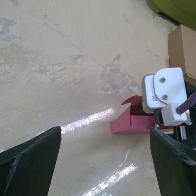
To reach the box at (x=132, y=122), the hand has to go right.
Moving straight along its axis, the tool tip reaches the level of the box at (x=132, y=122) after 78mm.
